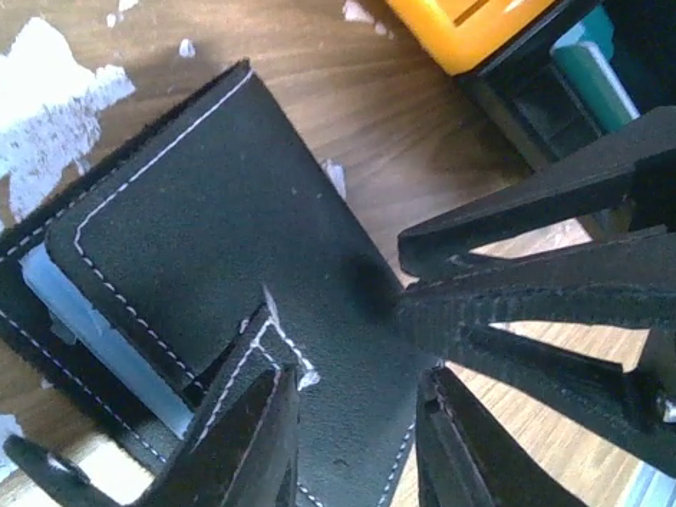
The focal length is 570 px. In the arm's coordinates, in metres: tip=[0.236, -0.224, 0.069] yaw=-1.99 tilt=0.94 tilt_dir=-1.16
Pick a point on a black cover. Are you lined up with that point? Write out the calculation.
Black cover: at (213, 208)
Going straight down, the gripper lands at: (193, 376)
Gap right in the image ≈ -0.011 m, after correcting for the viewing angle (in raw pixels, the point is right of the landing spot)
Gap up in the image ≈ 0.037 m
Image right, in the arm's axes = (cos(yaw), sin(yaw)) = (cos(-1.99), sin(-1.99)) = (-0.407, -0.913)
Image up, in the arm's axes = (-sin(yaw), cos(yaw)) = (0.913, -0.407)
Move = gap right × image right + gap up × image up = -0.011 × (-0.407, -0.913) + 0.037 × (0.913, -0.407) = (0.038, -0.005) m
Target = tip + move = (0.236, -0.224) + (0.038, -0.005) = (0.274, -0.229) m
Distance to move = √(0.038² + (-0.005)²) = 0.038 m
Lined up (within 0.02 m)? 0.038 ≥ 0.02, so no
